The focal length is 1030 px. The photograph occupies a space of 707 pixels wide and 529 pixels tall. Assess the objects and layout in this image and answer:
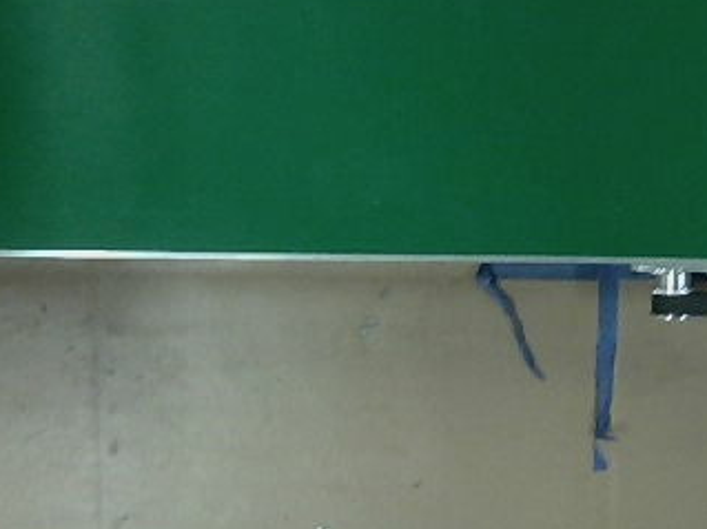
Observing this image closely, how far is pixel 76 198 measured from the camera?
0.453 meters

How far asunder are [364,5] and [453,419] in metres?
0.203

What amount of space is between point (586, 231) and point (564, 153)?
3.4 cm

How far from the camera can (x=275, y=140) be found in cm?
44.2

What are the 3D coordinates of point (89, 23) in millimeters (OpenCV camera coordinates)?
(-108, -100, 450)

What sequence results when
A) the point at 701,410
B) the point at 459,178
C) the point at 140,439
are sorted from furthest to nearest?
the point at 140,439, the point at 701,410, the point at 459,178

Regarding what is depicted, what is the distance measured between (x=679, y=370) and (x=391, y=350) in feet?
0.470

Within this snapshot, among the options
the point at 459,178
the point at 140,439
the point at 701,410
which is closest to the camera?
the point at 459,178

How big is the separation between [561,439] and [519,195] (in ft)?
0.462

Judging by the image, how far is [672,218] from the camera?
0.422m

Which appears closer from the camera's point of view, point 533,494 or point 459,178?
point 459,178

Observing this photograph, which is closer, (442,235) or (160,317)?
(442,235)

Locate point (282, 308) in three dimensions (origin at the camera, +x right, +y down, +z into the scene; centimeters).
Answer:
(-3.4, 2.2, 51.6)

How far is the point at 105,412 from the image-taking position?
52.9 cm

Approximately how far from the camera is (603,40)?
16.70 inches

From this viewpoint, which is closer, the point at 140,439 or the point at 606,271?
the point at 606,271

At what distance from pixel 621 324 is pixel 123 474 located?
0.849ft

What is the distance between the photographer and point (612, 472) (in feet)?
1.641

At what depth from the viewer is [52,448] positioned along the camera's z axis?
0.533 metres

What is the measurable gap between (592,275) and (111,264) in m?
0.235

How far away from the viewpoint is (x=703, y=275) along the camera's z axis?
44.6 centimetres

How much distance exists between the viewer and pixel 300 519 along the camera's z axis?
1.707ft

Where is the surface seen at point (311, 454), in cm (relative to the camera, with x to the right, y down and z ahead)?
(-2.1, 9.5, 51.8)
